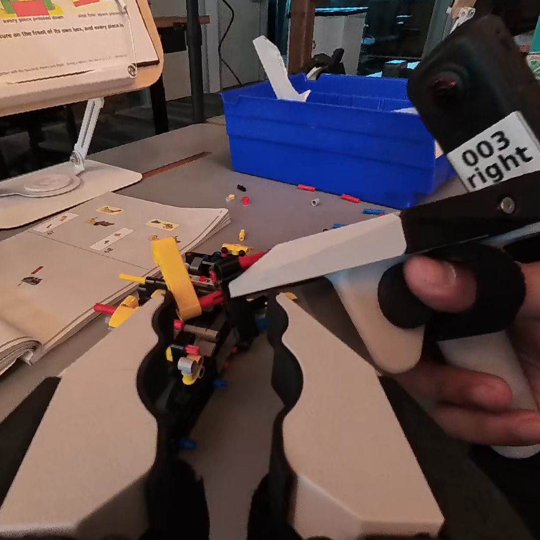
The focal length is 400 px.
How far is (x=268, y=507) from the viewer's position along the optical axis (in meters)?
0.182

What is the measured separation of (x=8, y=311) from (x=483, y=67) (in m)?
0.343

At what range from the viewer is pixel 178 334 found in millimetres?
219

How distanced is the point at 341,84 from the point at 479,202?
59.4cm

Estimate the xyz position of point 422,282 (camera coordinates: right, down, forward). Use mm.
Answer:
(53, 7, 150)

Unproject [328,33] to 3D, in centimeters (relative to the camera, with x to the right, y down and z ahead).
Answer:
(59.7, -259.1, 510.8)

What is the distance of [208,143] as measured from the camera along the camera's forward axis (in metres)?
0.753

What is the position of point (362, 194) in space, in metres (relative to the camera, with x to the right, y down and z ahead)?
(0.107, -0.084, 0.521)

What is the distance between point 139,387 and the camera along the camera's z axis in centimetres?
8.4

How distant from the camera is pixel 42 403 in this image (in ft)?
0.252

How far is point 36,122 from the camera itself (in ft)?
7.835

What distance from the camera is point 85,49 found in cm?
47.4

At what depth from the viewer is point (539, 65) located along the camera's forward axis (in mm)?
1105

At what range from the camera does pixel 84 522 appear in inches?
2.14
